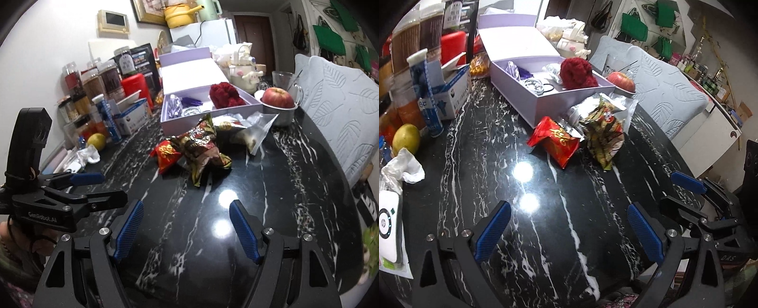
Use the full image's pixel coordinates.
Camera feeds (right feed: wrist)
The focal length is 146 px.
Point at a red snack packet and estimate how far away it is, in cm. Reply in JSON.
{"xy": [553, 141], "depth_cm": 18.2}
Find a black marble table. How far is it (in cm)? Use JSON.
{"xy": [511, 147], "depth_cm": 19.6}
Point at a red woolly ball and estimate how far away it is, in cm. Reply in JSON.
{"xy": [578, 72], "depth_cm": 27.2}
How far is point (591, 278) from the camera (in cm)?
11.7
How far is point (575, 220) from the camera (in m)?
0.156
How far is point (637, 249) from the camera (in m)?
0.146
